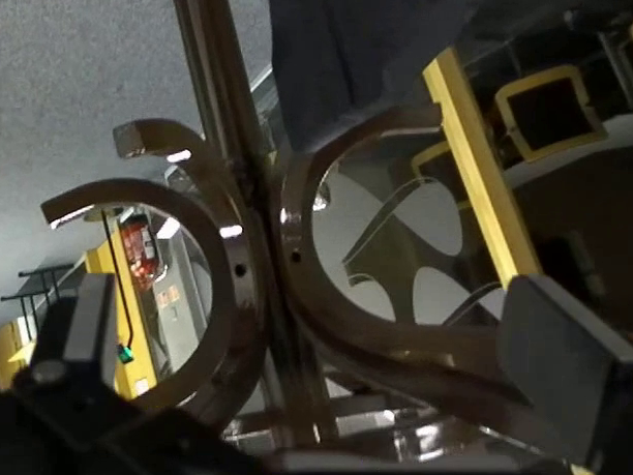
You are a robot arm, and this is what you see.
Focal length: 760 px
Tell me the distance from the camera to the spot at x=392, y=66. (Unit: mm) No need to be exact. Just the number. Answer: 358
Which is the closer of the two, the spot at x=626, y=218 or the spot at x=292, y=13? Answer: spot at x=292, y=13
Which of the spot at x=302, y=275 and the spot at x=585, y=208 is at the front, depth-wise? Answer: spot at x=302, y=275
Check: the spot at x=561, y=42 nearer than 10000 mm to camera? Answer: yes
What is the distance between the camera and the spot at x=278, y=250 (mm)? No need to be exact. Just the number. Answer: 469
